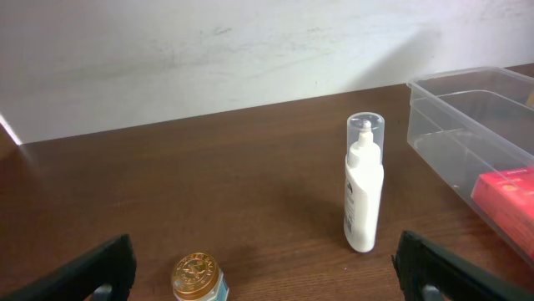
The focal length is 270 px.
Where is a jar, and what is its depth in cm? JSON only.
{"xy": [197, 278], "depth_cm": 21.9}
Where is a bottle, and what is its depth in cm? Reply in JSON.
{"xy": [364, 168], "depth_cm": 22.5}
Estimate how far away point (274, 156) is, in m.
0.445
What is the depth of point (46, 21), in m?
0.511
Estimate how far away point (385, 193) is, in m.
0.342
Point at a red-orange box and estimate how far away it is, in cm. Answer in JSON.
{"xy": [503, 191], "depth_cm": 25.5}
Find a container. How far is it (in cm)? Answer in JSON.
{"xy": [471, 104], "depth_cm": 40.3}
